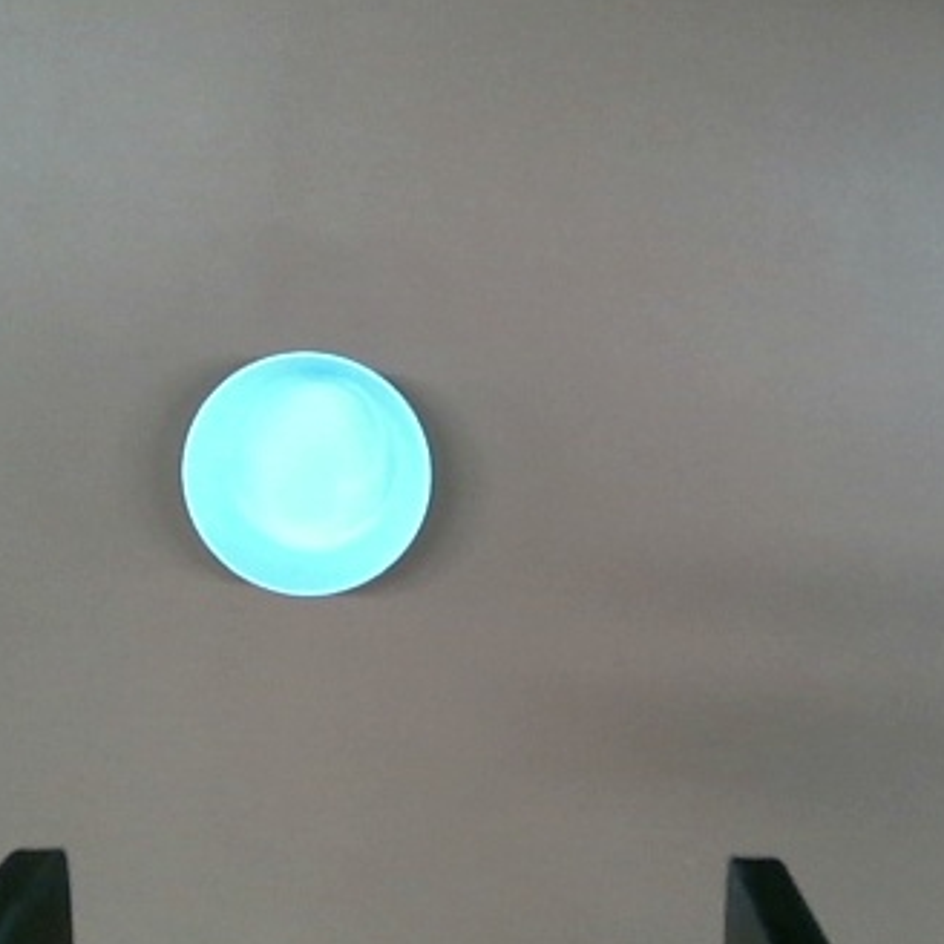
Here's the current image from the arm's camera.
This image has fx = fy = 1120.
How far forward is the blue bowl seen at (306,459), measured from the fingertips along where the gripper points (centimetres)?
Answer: 41.2
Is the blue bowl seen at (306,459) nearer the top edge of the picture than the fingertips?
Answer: yes
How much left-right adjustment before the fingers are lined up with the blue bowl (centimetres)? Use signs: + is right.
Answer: -7.5
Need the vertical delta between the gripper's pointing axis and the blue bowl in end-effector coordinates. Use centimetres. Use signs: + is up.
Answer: 2.1
